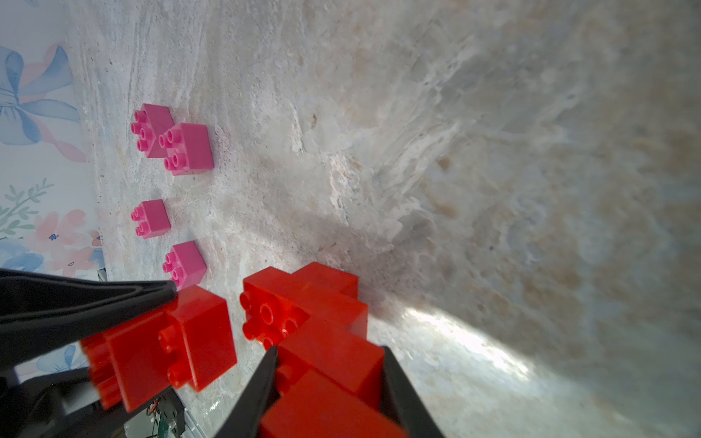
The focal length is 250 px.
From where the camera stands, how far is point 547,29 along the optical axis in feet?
0.24

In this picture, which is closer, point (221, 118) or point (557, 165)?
point (557, 165)

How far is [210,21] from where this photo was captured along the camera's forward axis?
16.5cm

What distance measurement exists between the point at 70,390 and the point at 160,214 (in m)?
0.18

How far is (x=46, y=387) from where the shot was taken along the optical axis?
0.12 metres

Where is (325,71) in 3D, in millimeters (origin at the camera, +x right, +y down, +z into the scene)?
(-5, -67, 120)

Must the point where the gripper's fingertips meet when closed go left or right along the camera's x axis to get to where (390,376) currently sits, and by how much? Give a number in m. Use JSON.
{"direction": "right", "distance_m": 0.017}

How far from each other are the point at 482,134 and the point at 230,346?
5.16 inches

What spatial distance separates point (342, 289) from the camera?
0.394 feet

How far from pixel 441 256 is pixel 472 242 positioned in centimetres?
1.3

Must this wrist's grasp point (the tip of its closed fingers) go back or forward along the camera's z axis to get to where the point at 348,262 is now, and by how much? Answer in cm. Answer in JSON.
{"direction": "forward", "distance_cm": 3.8}

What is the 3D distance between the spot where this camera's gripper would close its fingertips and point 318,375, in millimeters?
29

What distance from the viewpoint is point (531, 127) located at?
3.12 inches

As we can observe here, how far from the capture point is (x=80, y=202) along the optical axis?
496 mm

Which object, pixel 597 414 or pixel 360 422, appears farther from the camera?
pixel 597 414

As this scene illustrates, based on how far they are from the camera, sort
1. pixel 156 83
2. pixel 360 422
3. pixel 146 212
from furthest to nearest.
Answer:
pixel 146 212
pixel 156 83
pixel 360 422

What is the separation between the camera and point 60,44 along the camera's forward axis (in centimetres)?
39.9

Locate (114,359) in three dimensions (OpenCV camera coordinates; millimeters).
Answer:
(-83, 49, 92)

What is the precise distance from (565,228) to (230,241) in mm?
200

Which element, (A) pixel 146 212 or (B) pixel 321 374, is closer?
(B) pixel 321 374

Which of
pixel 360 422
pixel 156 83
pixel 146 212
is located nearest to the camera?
pixel 360 422

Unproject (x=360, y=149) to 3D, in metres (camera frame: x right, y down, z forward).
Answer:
(0.012, -0.031, 0.116)

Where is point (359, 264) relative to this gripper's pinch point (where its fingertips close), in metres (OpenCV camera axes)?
(0.011, -0.029, 0.033)

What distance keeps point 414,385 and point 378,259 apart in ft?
0.20

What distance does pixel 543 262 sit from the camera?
8.4 cm

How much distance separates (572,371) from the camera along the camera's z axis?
8.4 cm
